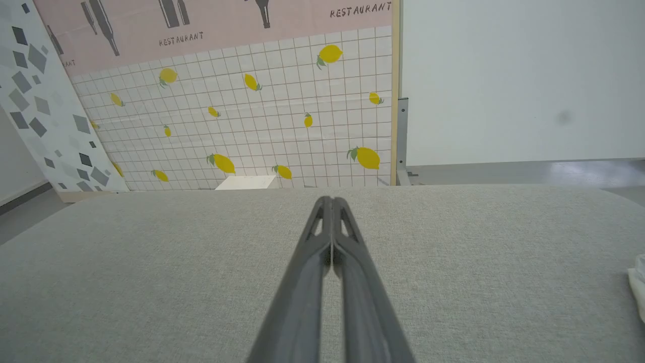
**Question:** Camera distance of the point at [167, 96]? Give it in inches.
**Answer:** The depth is 36.8 inches.

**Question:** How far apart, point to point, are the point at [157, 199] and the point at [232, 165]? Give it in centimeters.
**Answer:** The distance is about 57.0 centimeters.

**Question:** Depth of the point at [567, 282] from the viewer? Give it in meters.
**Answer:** It's about 0.218 meters away.

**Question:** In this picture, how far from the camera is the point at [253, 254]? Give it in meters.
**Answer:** About 0.298 meters.

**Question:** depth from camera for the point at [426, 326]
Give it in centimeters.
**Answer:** Approximately 20.0 centimeters.

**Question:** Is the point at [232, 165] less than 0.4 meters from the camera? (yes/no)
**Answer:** no

